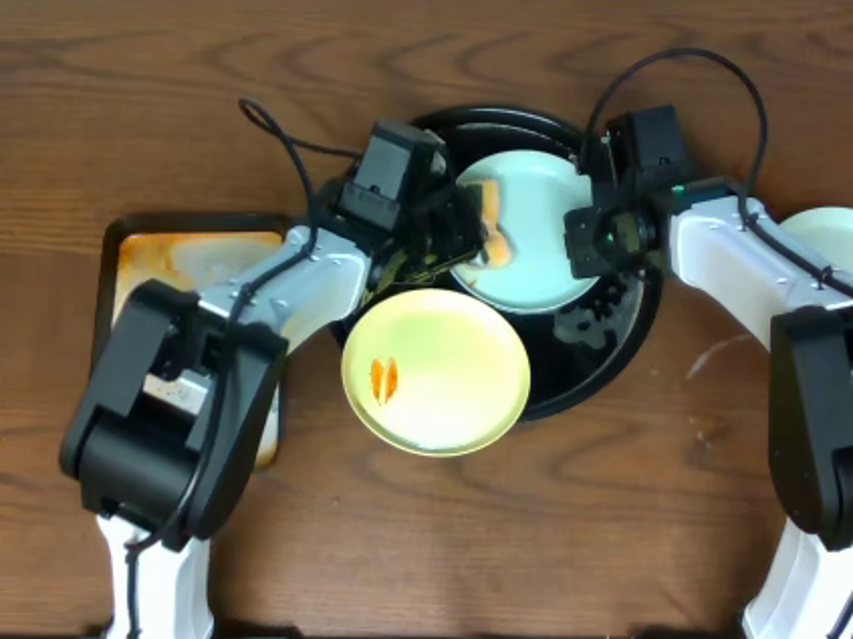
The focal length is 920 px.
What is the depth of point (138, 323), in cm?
50.8
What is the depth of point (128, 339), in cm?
50.8
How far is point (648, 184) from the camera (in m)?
0.748
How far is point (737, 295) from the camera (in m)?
0.608
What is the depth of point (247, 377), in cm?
49.7
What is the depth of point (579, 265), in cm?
86.6
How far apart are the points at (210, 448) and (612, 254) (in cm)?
47.5
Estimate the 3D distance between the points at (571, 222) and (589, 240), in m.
0.024
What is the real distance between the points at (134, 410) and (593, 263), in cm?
49.2
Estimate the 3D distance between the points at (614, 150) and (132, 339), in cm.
45.6
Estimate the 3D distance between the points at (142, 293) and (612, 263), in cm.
49.2
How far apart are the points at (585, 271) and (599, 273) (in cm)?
1.4
